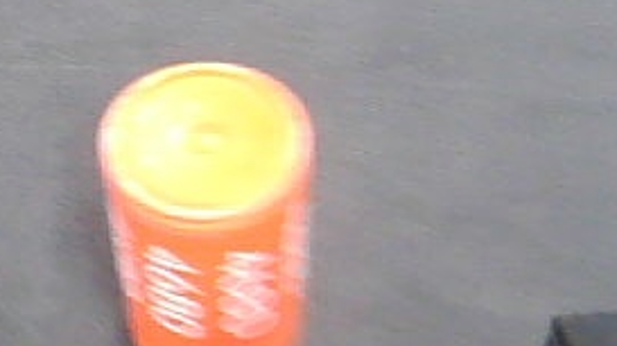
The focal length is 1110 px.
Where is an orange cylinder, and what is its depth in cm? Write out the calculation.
Pixel: (204, 143)
Edges: (111, 229), (306, 229)
Size in the image = 306 - 111 = 195 px
Physical size ≈ 4.6 cm
Distance = focal length × physical size / size in the image = 1110 × 4.6 / 195 = 26.2 cm
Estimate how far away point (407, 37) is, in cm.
38.6
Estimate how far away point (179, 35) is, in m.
0.385
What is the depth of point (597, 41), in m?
0.385
